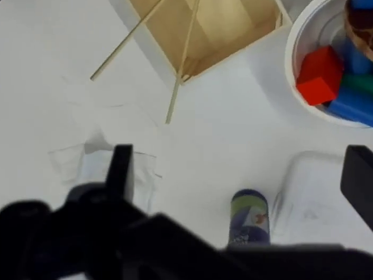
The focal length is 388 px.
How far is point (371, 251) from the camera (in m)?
0.534
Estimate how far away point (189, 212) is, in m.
0.575
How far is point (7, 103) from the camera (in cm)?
55.9
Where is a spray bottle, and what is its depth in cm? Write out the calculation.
Location: (249, 220)
Edges: (230, 217), (268, 216)
Apparent span = √((268 − 230)² + (217 − 216)²) = 38 px
Actual span ≈ 4.9 cm
Depth = focal length × actual span / apparent span = 388 × 4.9 / 38 = 50.0 cm
